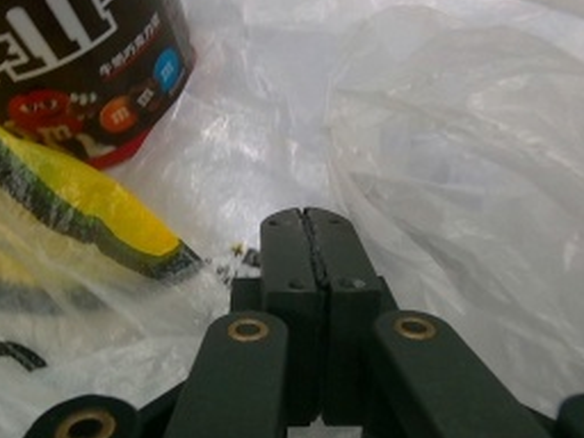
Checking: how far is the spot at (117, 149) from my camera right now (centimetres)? Close to 13.1cm.
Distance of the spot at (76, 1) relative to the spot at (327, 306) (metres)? The distance is about 0.076m.
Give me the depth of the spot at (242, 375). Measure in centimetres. It's about 6.2cm away.
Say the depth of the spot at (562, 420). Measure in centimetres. That's 5.8cm.
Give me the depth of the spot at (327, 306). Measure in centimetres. It's roughly 7.8cm from the lens.
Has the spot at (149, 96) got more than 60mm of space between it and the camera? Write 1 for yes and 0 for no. 1
